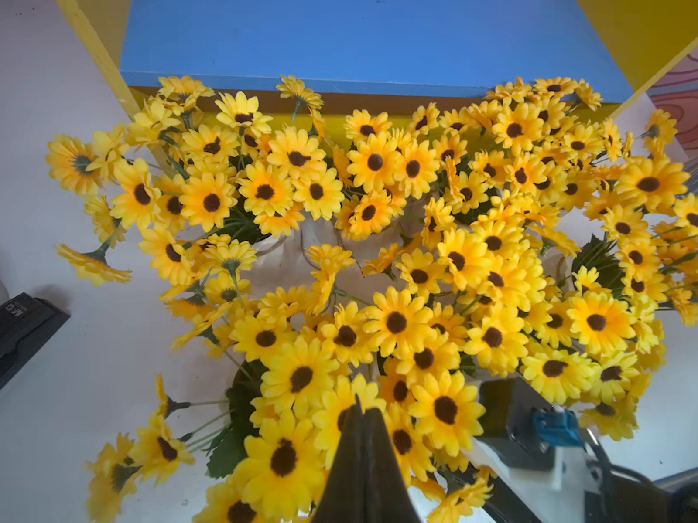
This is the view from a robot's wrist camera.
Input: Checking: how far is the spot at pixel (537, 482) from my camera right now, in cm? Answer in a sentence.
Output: The spot at pixel (537, 482) is at a depth of 14.1 centimetres.
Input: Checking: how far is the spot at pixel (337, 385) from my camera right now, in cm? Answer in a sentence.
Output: The spot at pixel (337, 385) is at a depth of 14.4 centimetres.
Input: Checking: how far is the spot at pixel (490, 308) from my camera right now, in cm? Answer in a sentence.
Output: The spot at pixel (490, 308) is at a depth of 17.2 centimetres.
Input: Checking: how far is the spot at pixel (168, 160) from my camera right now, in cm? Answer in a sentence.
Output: The spot at pixel (168, 160) is at a depth of 20.9 centimetres.
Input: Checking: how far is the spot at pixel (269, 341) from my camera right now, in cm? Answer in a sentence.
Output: The spot at pixel (269, 341) is at a depth of 18.0 centimetres.
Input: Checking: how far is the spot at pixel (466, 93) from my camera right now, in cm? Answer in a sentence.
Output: The spot at pixel (466, 93) is at a depth of 27.1 centimetres.
